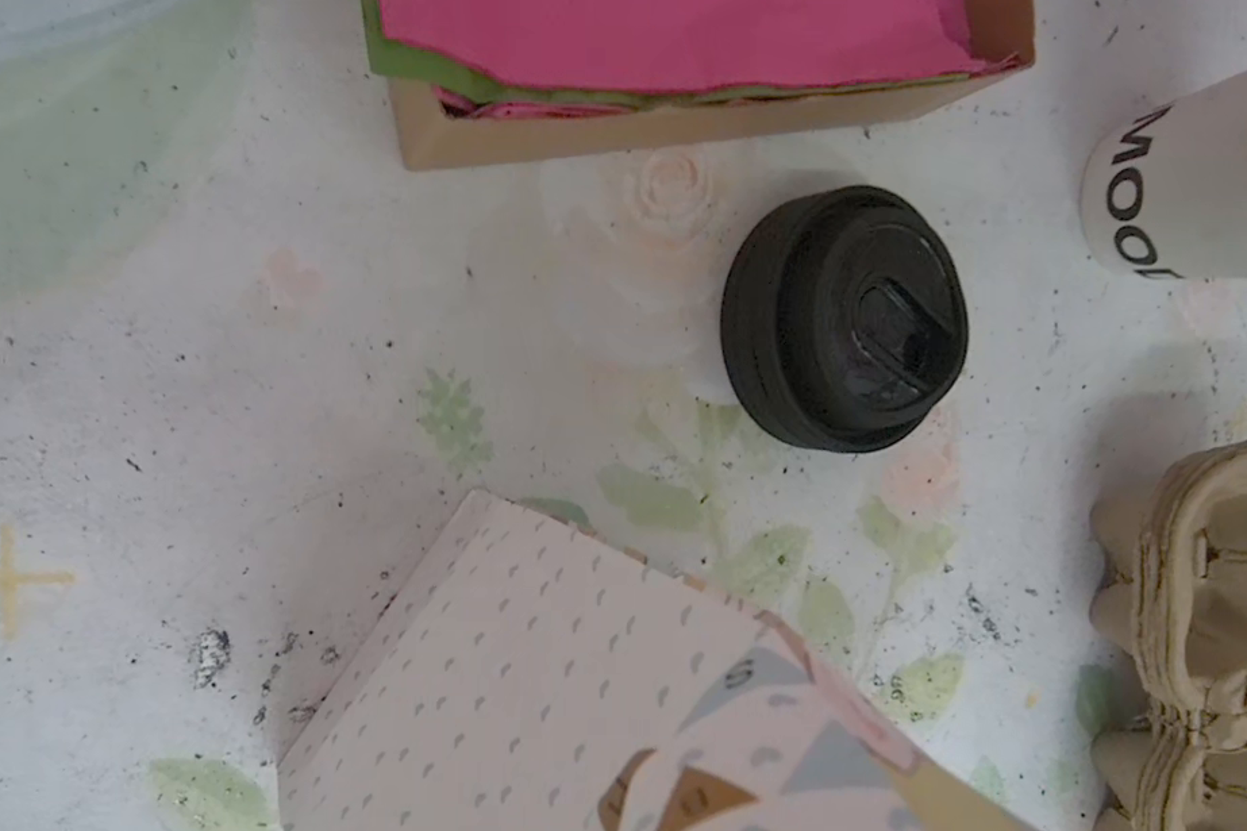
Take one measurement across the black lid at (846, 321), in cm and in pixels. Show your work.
Real size: about 8.9 cm
Opposite edges: (725, 354), (960, 291)
Size in pixels = sqrt((960 - 725)^2 + (354 - 291)^2) = 243 px
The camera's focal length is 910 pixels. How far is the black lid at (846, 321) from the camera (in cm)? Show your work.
Distance = focal length * real size / size in pixels = 910 * 8.9 / 243 = 33.3 cm
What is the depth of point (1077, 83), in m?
0.390
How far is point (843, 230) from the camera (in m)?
0.314
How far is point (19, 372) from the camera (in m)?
0.259
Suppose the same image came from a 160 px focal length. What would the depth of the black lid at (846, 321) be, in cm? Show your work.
Distance = focal length * real size / size in pixels = 160 * 8.9 / 243 = 5.9 cm
